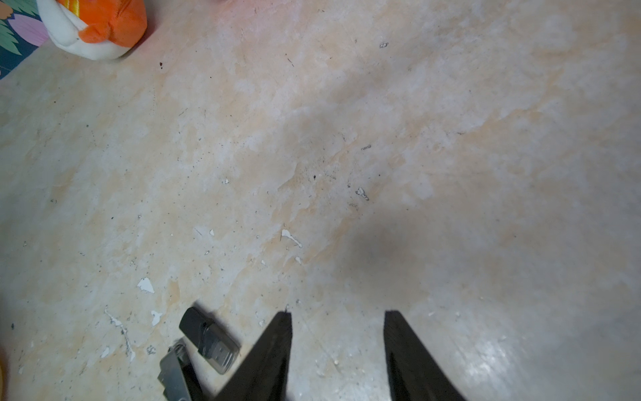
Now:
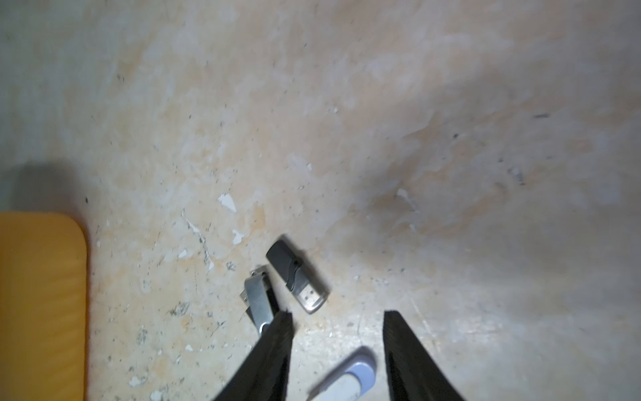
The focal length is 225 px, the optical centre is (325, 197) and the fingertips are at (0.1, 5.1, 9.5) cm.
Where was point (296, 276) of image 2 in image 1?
[205, 338]
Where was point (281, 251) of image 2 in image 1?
[191, 317]
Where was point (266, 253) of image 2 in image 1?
[179, 325]
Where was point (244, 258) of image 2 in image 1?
[163, 337]
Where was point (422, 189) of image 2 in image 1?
[299, 225]
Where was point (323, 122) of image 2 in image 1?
[218, 193]
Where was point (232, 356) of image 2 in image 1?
out of view
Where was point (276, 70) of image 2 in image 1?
[180, 162]
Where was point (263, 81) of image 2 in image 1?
[170, 173]
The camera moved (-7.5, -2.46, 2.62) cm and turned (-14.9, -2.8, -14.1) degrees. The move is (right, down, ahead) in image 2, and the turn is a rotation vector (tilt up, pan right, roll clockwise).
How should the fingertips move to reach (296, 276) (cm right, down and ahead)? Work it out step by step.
Match in image 1: (205, 338)
Lens distortion: small
Corrected for the turn = (205, 338) rotated by (14.9, 2.8, 14.1) degrees = (209, 238)
Shift in x = 209 − 296 = -87 px
Pixels from centre = 209 − 325 = -116 px
Depth = (focal length × move right − pixels from centre × move ahead) / shift = (225 × (-7.5) − (-116) × 2.62) / (-87) = (-1687.5 − (-303.92)) / (-87) = -1383.58 / (-87) = 15.9 cm
Right of the camera ≈ -2.1 cm
Down from the camera ≈ 5.3 cm
From the fingertips = (right, down, depth) − fingertips = (-2.1, 5.3, 15.9) − (0.1, 5.1, 9.5) = (-2.2, 0.2, 6.4) cm
Between the fingers? no
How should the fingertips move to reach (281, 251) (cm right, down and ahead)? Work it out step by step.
Match in image 1: (191, 317)
Lens distortion: small
Corrected for the turn = (191, 317) rotated by (14.9, 2.8, 14.1) degrees = (199, 218)
Shift in x = 199 − 281 = -82 px
Pixels from centre = 199 − 325 = -126 px
Depth = (focal length × move right − pixels from centre × move ahead) / shift = (225 × (-7.5) − (-126) × 2.62) / (-82) = (-1687.5 − (-330.12)) / (-82) = -1357.38 / (-82) = 16.6 cm
Right of the camera ≈ -3.3 cm
Down from the camera ≈ 3.7 cm
From the fingertips = (right, down, depth) − fingertips = (-3.3, 3.7, 16.6) − (0.1, 5.1, 9.5) = (-3.4, -1.4, 7.1) cm
Between the fingers? no
